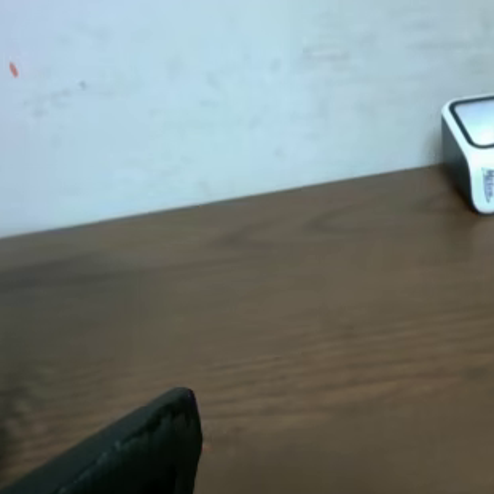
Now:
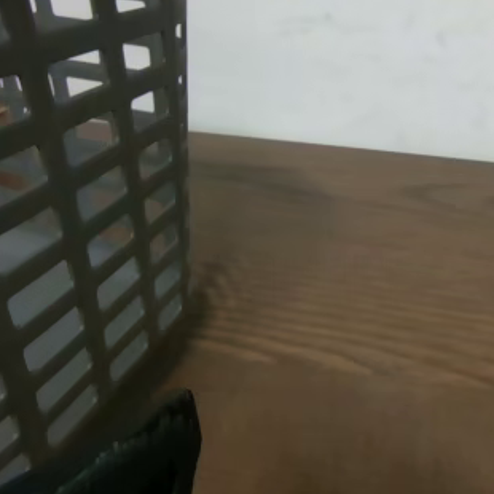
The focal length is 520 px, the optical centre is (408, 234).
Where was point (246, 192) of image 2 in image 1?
[38, 294]
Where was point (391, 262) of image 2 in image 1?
[215, 320]
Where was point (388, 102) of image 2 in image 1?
[179, 156]
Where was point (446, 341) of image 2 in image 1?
[284, 384]
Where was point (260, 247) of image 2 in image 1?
[64, 352]
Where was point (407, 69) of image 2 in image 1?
[188, 118]
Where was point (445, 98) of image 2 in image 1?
[237, 136]
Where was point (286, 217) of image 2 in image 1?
[90, 309]
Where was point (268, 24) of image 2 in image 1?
[14, 107]
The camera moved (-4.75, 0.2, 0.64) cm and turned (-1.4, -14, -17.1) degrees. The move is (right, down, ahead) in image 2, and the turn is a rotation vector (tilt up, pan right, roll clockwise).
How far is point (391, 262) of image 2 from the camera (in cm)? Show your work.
Match in image 1: (215, 320)
Lens distortion: small
Corrected for the turn = (215, 320) rotated by (1.4, 14, 17.1) degrees = (335, 264)
Shift in x = 335 - 391 = -56 px
Pixels from centre = 335 - 408 = -73 px
Depth = (focal length * move right - pixels from centre * move ahead) / shift = (520 * (-4.75) - (-73) * 0.64) / (-56) = (-2470 - (-46.72)) / (-56) = -2423.28 / (-56) = 43.3 cm
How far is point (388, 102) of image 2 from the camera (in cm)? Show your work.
Match in image 1: (179, 156)
Lens distortion: small
Corrected for the turn = (179, 156) rotated by (1.4, 14, 17.1) degrees = (348, 107)
Shift in x = 348 - 388 = -40 px
Pixels from centre = 348 - 408 = -60 px
Depth = (focal length * move right - pixels from centre * move ahead) / shift = (520 * (-4.75) - (-60) * 0.64) / (-40) = (-2470 - (-38.4)) / (-40) = -2431.6 / (-40) = 60.8 cm
